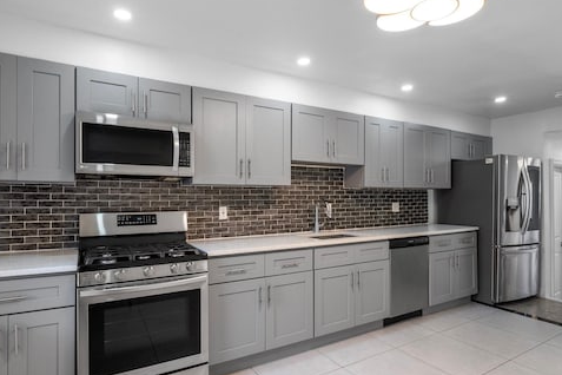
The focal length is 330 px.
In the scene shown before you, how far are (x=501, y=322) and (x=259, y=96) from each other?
342cm

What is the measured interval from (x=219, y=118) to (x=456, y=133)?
334 cm

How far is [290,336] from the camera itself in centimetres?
272

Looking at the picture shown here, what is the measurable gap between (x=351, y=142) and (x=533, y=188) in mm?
2535

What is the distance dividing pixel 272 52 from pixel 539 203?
3.94 meters

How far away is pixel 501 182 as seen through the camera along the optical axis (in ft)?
13.2

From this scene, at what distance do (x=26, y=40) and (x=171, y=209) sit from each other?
1.52 m

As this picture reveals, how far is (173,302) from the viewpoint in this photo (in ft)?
7.13

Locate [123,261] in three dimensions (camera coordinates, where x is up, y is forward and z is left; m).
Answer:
(-0.45, 2.01, 0.97)

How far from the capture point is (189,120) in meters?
2.63

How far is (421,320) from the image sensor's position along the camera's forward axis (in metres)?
3.61

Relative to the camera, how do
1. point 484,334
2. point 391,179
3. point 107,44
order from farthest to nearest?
point 391,179 → point 484,334 → point 107,44

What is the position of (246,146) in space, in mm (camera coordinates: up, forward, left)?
(351, 2904, 301)

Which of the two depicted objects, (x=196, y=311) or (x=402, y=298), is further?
(x=402, y=298)

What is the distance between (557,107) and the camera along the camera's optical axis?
14.4ft

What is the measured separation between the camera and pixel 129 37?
2.47m

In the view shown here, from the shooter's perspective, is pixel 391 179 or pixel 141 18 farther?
pixel 391 179

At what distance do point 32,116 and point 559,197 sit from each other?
616 centimetres

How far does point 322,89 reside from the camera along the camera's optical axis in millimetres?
3495

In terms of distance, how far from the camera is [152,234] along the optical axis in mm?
2652

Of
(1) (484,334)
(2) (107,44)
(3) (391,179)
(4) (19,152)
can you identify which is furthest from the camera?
(3) (391,179)

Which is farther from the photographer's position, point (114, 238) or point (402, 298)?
point (402, 298)

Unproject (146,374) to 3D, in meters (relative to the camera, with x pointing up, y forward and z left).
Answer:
(-1.18, 2.05, 0.85)
